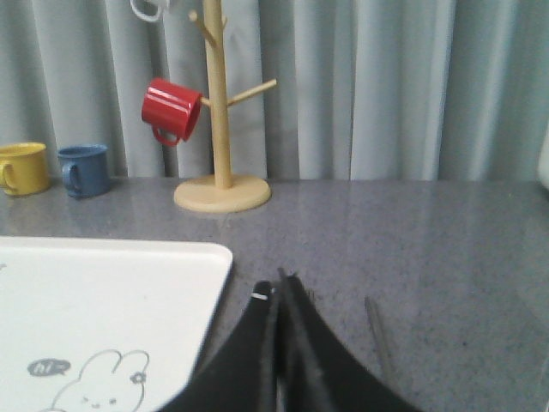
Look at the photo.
How far would I have to move to get from the spot at (484, 185) to the spot at (220, 192) in a straight line (cm)? Answer in JSON.
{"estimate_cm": 43.1}

how far away is the spot at (247, 199) from the camera in this shot
[cm] Answer in JSON.
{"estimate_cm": 62.2}

Camera distance of the spot at (517, 241) (cm)? Answer in JSON.
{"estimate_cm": 50.4}

depth of the spot at (200, 53)
[cm] Answer in JSON.
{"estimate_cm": 69.8}

